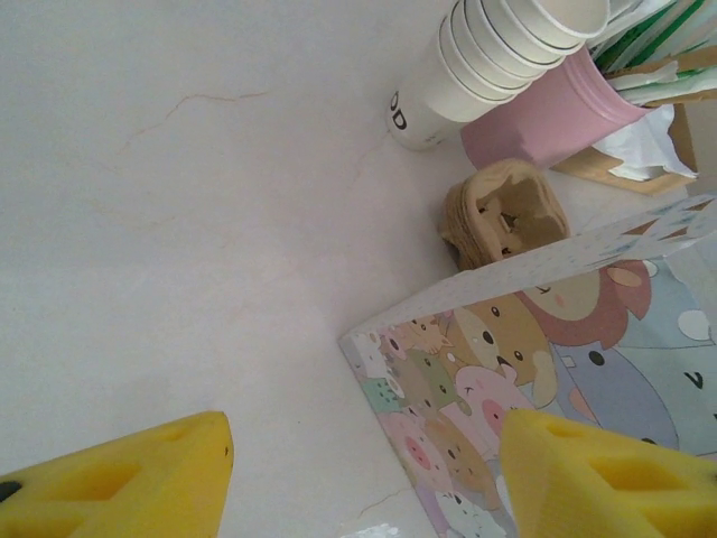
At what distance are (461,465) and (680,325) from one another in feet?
0.61

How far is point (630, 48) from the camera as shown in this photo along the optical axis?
0.36 m

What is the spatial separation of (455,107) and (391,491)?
31.7 centimetres

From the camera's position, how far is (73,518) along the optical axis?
58 millimetres

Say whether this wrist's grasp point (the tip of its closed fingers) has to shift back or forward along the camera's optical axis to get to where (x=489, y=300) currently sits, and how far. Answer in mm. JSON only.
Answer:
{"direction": "forward", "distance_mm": 97}

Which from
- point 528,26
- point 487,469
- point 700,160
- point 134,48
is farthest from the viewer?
point 700,160

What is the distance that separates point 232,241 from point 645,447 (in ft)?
1.03

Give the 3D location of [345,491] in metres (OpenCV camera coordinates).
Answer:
(-0.010, 0.171, 0.335)

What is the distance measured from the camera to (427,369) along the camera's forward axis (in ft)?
0.85

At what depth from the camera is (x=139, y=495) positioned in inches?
2.39

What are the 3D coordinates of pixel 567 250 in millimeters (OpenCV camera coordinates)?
(103, -9, 217)

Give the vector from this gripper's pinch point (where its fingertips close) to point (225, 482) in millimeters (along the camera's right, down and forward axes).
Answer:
(-30, 11, -1)

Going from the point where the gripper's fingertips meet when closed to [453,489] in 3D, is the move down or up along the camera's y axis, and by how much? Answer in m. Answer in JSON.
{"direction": "down", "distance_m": 0.118}

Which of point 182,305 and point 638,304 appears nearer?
point 638,304

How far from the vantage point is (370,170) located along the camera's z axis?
41.7 cm

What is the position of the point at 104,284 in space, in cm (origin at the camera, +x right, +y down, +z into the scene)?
(-17.4, 1.1, 30.0)

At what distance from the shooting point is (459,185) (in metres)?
0.38

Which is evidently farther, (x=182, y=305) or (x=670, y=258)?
(x=182, y=305)

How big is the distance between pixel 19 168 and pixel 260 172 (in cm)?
16.5

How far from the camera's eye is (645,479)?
0.224 feet

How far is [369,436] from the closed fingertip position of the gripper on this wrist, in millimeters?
278

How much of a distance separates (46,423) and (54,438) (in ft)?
0.04

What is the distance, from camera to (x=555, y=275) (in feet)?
0.56

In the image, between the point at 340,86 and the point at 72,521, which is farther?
the point at 340,86

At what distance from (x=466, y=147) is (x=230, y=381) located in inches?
13.25

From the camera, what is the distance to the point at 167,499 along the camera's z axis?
6.6cm

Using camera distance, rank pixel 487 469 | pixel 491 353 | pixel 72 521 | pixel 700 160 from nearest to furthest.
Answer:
pixel 72 521 < pixel 491 353 < pixel 487 469 < pixel 700 160
